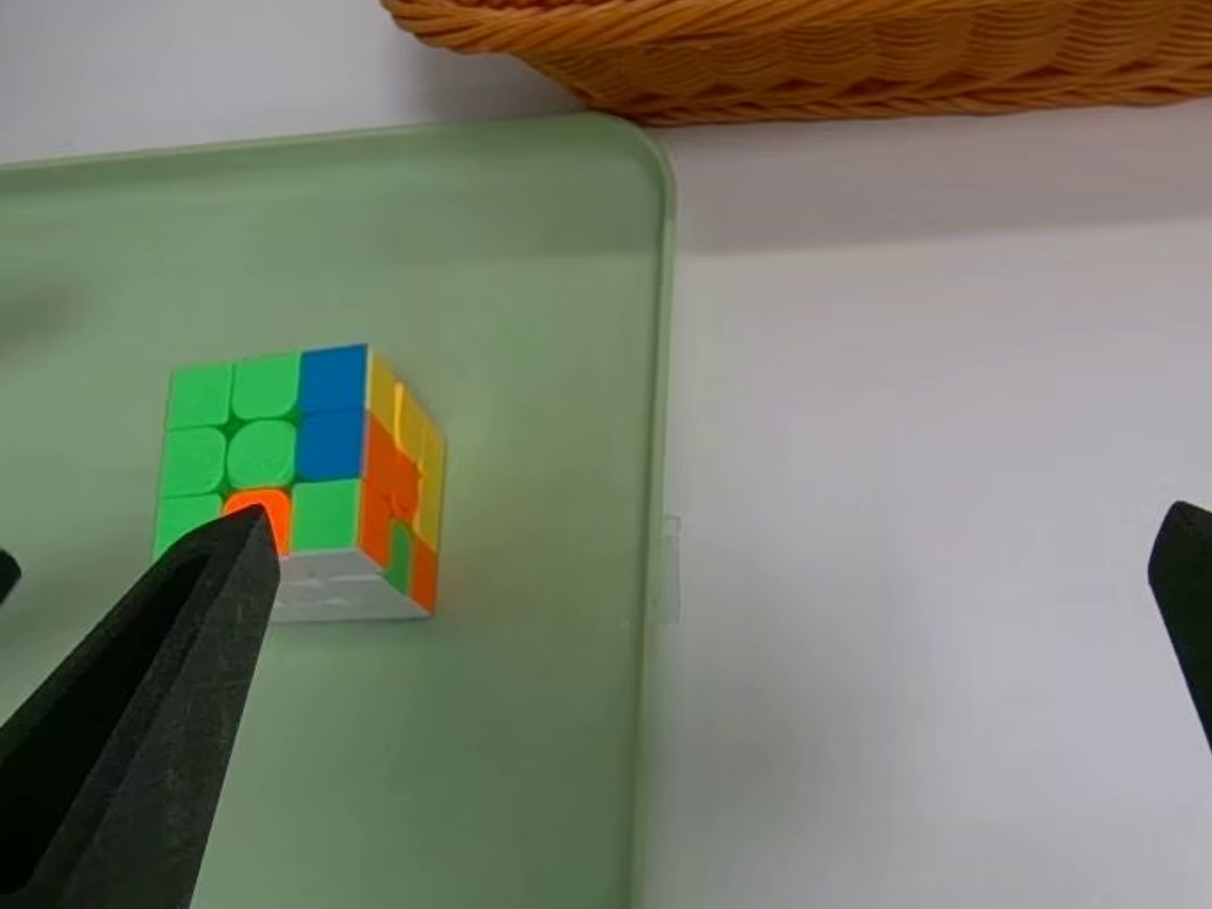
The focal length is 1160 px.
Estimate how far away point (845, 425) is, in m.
0.322
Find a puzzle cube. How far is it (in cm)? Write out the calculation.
Pixel: (306, 439)
Edge pixels: (160, 482), (442, 482)
Size in pixels = 442 − 160 = 282 px
Actual size ≈ 7.6 cm
Depth = focal length × actual size / size in pixels = 1160 × 7.6 / 282 = 31.3 cm
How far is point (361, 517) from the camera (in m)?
0.278
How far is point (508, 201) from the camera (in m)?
0.364
